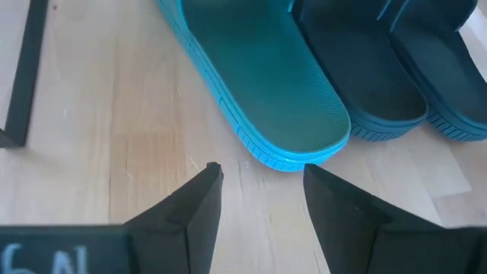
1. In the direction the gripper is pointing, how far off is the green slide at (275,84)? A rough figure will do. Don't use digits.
eight centimetres
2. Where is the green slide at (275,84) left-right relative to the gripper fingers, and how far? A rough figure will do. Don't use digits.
one centimetre to the right
